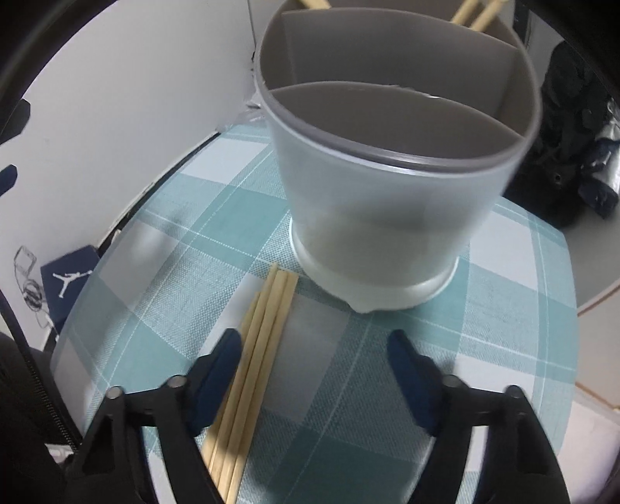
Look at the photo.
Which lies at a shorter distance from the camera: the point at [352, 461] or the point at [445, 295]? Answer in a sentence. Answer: Comparing the point at [352, 461] and the point at [445, 295], the smaller distance from the camera belongs to the point at [352, 461].
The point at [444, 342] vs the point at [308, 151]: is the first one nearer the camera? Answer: no
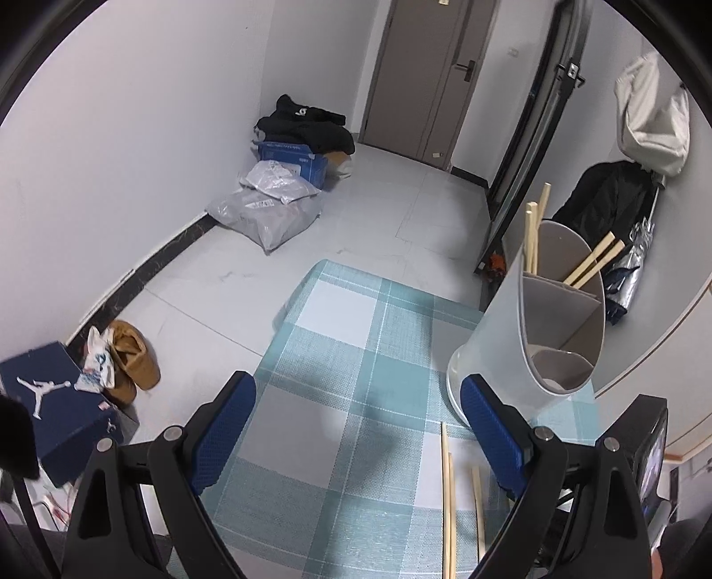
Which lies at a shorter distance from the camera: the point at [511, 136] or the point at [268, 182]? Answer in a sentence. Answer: Comparing the point at [511, 136] and the point at [268, 182], the smaller distance from the camera belongs to the point at [268, 182].
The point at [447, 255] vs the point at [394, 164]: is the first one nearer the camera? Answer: yes
